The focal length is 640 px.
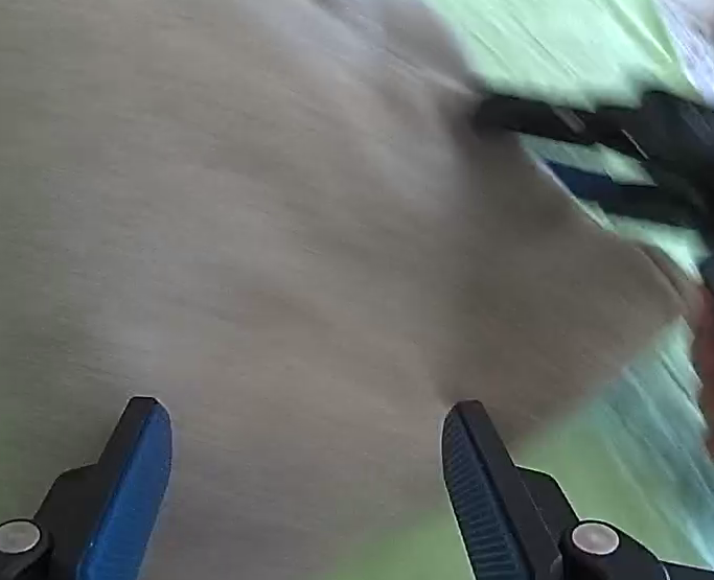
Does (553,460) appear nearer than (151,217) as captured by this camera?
No

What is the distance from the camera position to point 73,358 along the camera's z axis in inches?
5.54

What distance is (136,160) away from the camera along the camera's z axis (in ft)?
0.55

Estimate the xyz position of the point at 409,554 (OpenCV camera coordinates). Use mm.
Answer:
(16, 76, 174)

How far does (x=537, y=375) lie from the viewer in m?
0.21

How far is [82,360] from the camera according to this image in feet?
0.46

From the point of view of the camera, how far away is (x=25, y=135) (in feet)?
0.51

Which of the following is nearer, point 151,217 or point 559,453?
point 151,217

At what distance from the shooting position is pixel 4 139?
15.3cm

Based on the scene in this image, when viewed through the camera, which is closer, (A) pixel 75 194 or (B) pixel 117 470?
(B) pixel 117 470

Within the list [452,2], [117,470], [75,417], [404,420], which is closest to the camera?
[117,470]

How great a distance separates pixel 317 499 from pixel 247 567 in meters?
0.03

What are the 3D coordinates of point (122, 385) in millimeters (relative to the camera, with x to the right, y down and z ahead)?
(-55, 23, 144)

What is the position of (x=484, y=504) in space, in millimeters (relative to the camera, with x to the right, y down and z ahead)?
(20, 33, 93)

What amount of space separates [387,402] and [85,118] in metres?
0.12

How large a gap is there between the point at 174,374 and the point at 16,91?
3.61 inches

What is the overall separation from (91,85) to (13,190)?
0.04 meters

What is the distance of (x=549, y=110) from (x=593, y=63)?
1.226 ft

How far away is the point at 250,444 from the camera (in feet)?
0.52

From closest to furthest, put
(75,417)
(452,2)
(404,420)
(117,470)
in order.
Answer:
(117,470) < (75,417) < (404,420) < (452,2)

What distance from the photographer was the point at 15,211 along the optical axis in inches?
5.86

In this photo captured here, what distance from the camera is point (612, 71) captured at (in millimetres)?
531

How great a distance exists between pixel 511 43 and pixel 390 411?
35.3 centimetres
